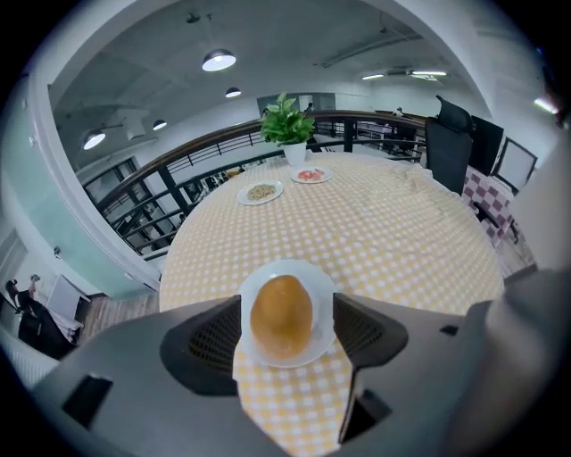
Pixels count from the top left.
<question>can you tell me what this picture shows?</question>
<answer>a wide fisheye view from a gripper holding its jaws around a white plate with a brownish-orange rounded item on it, over a cloth-covered table with two more plates and a plant, in a big indoor space with hanging lamps.</answer>
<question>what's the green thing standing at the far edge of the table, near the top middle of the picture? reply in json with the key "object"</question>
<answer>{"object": "potted plant"}</answer>
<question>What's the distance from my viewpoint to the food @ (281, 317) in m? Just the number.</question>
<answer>0.122</answer>
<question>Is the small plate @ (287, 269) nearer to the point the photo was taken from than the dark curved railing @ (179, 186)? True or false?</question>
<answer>True.</answer>
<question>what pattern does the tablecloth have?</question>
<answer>yellow and white checks</answer>
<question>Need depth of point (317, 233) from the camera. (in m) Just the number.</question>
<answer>0.274</answer>
